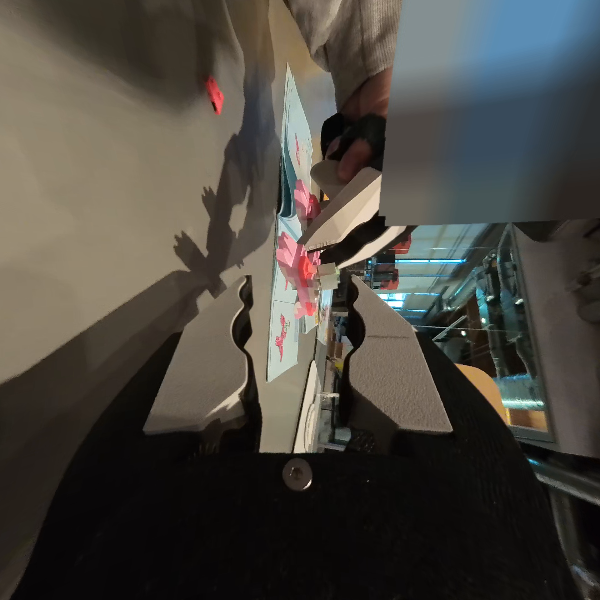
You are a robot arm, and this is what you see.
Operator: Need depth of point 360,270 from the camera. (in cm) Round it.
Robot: 493
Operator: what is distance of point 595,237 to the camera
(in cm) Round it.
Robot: 265
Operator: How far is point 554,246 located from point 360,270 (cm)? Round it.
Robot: 271
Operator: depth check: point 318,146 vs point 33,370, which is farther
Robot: point 318,146
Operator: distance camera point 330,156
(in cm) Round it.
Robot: 18
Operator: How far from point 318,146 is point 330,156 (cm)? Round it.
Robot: 37
